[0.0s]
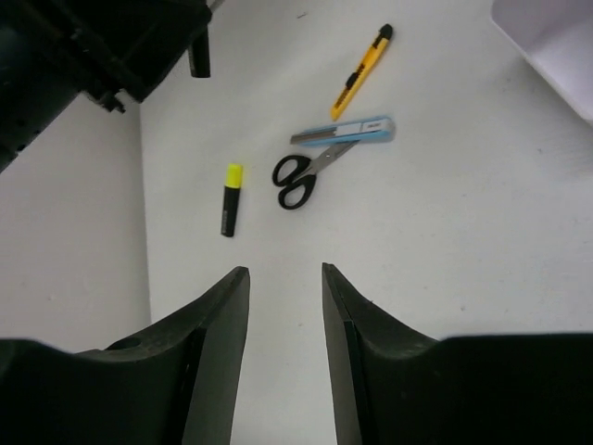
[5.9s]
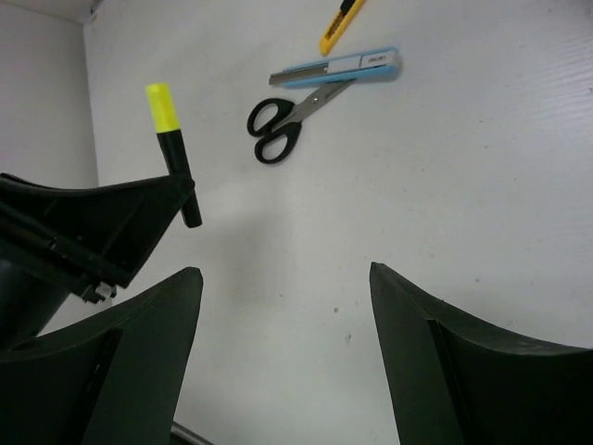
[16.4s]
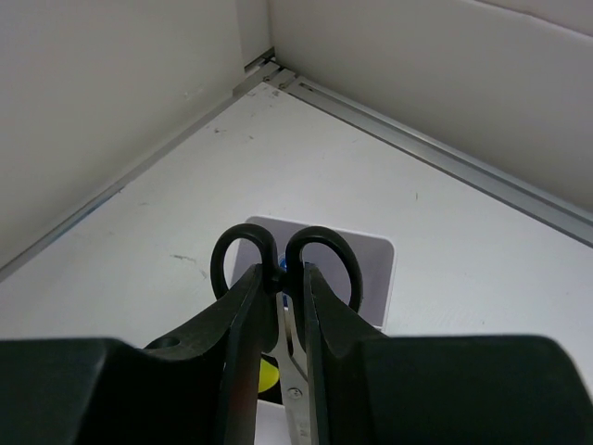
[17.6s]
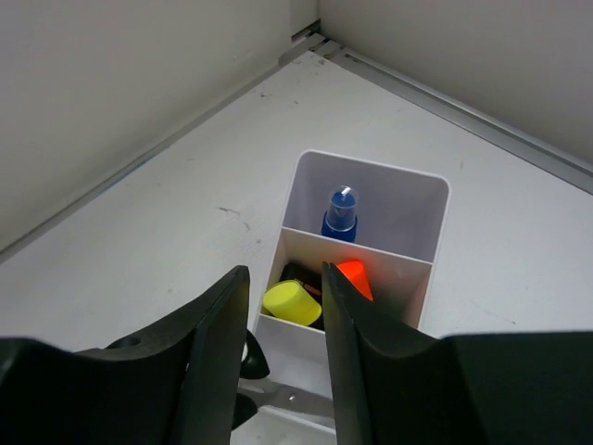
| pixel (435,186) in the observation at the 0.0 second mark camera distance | 31.0 centimetres |
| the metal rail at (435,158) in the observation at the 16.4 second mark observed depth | 44.7 centimetres |
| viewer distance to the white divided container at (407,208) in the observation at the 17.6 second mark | 23.8 centimetres |
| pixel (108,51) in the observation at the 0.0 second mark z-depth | 21.0 centimetres |
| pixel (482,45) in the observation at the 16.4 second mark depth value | 36.9 centimetres |
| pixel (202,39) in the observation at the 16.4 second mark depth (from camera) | 43.1 centimetres |
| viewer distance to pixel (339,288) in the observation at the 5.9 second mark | 33.2 centimetres |
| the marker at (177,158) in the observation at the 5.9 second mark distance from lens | 26.1 centimetres |
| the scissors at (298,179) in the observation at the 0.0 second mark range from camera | 42.3 centimetres |
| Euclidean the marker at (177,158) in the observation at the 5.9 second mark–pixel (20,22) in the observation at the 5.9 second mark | 66.5 centimetres |
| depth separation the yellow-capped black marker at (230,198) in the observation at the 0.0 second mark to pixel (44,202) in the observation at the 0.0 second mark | 19.3 centimetres |
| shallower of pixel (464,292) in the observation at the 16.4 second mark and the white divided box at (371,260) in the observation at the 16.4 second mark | the white divided box at (371,260) in the observation at the 16.4 second mark |
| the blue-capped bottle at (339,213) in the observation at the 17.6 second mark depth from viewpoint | 21.8 centimetres |
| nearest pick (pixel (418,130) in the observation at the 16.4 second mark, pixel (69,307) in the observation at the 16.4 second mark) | pixel (69,307) in the observation at the 16.4 second mark |
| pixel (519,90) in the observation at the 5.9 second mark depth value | 22.7 centimetres |
